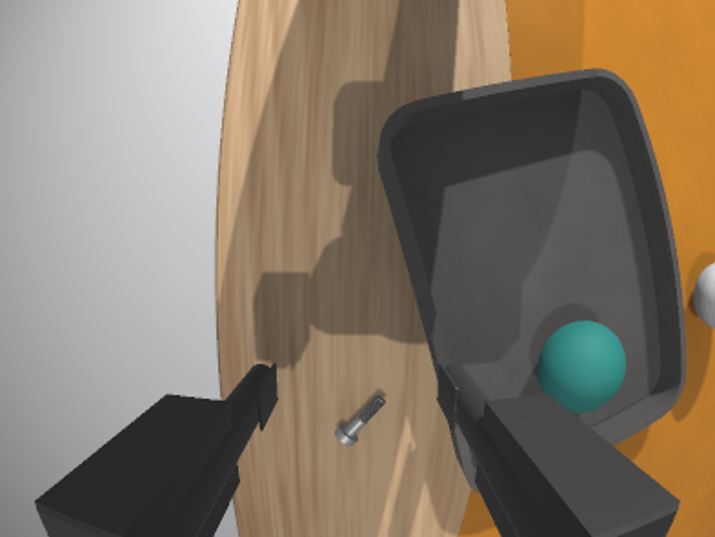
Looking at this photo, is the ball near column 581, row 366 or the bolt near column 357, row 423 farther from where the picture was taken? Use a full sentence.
Looking at the ball near column 581, row 366 and the bolt near column 357, row 423, the one further back is the bolt.
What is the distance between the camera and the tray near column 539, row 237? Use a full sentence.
The camera is separated from the tray near column 539, row 237 by 16.8 centimeters.
